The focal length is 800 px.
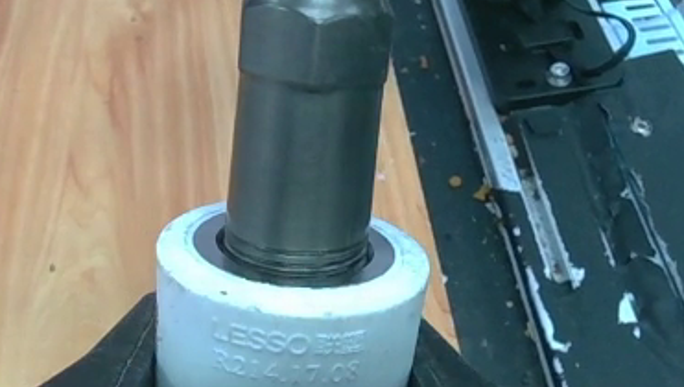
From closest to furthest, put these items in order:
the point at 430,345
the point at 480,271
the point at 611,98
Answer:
the point at 430,345, the point at 480,271, the point at 611,98

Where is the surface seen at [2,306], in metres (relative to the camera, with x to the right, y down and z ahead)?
(-0.167, 0.056, 0.382)

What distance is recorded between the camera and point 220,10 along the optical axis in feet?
1.672

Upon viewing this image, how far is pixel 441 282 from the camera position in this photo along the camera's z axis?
0.375 meters

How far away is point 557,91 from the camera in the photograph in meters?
0.430

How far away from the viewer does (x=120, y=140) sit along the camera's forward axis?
1.460 feet

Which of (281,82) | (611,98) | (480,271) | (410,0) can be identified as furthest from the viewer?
(410,0)

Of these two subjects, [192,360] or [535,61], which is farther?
[535,61]

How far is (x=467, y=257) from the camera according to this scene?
39.5 centimetres

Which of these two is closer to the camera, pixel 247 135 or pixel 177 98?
pixel 247 135

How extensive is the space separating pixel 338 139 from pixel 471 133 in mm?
364

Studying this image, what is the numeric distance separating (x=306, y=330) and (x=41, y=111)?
416 mm

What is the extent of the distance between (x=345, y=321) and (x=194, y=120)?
37.0 cm

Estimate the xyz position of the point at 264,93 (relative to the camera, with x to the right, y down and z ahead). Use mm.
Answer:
(-9, -12, 95)

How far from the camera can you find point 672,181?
0.392 meters

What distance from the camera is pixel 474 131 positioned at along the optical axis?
445mm

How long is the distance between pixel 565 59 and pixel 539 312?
0.507 feet

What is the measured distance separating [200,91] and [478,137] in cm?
16.2

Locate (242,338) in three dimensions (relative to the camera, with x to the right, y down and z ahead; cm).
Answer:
(-1.2, 1.7, 9.4)

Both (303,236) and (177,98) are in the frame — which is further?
(177,98)

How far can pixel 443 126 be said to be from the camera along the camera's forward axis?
455mm

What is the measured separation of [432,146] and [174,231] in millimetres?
347

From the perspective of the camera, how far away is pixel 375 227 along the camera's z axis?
0.380 ft
